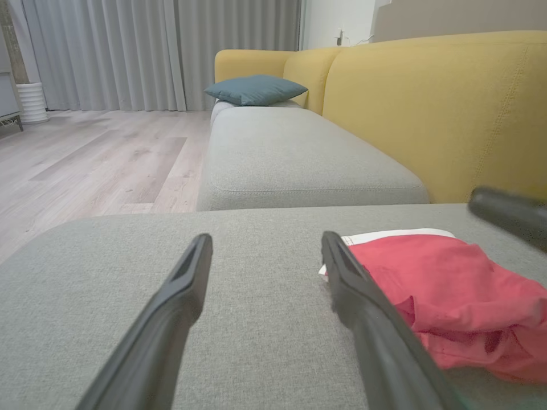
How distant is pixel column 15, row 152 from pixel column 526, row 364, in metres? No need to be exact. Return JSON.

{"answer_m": 2.62}

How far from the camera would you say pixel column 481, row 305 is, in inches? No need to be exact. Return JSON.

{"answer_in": 7}

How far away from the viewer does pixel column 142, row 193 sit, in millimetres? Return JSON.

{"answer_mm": 1340}

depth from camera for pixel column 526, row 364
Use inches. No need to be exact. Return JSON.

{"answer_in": 7}

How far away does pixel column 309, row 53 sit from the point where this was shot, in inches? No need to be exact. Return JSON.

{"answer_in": 75}

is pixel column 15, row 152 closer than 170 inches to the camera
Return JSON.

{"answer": true}

